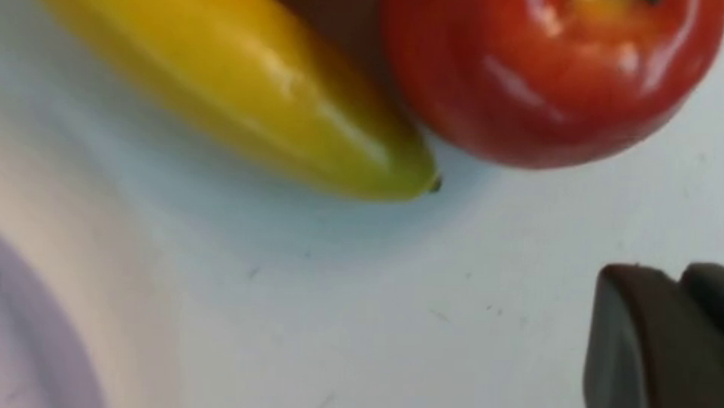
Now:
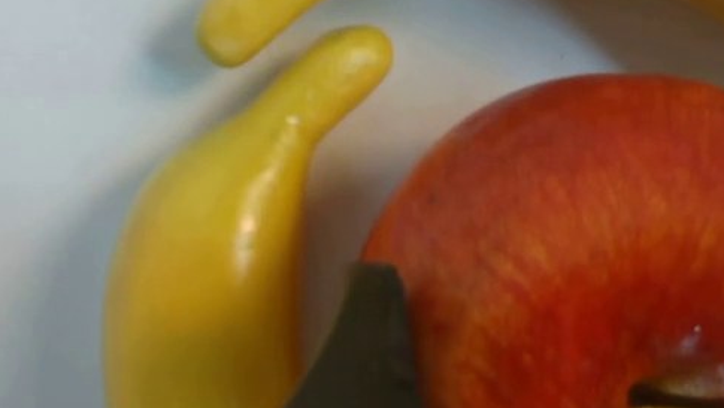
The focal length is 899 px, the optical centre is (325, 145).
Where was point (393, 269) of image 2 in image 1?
on the gripper
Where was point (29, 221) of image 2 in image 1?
out of view
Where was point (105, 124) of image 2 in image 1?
out of view
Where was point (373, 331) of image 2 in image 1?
on the gripper
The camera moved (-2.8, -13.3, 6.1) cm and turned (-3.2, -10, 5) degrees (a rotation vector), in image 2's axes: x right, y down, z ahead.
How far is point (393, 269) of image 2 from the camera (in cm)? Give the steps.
In image 1: it moves with the camera, so can't triangulate
Depth by eye ≈ 10.8 cm
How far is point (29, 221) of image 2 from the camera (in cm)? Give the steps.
In image 1: out of view, so can't triangulate
Depth by eye ≈ 19.0 cm
